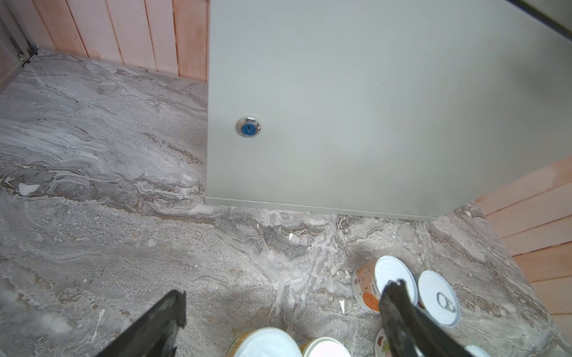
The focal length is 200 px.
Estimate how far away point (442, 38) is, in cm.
16.4
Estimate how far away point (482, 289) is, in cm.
43.6
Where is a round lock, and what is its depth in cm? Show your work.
Location: (247, 125)
Opposite edges: (236, 127), (260, 127)
Size in the image = 260 - 236 = 24 px
Actual size ≈ 2.6 cm
Distance from the camera = focal length * actual size / size in the image = 200 * 2.6 / 24 = 21.7 cm
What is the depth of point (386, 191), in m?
0.361
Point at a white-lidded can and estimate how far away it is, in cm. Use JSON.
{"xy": [438, 304], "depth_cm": 31.1}
